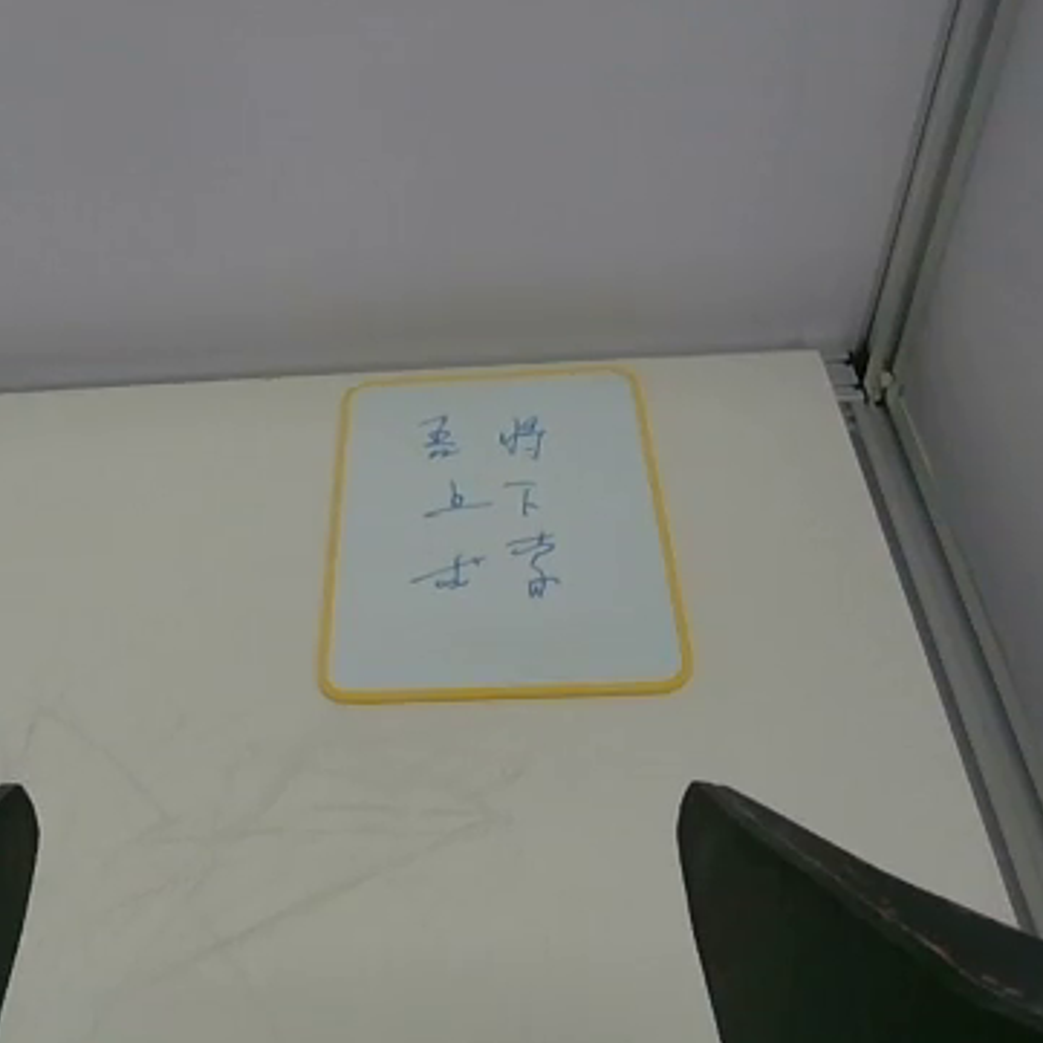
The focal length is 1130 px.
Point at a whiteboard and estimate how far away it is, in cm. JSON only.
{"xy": [504, 547], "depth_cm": 71.1}
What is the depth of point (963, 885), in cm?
54.0
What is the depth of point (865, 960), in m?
0.096
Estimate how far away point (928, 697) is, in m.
0.603
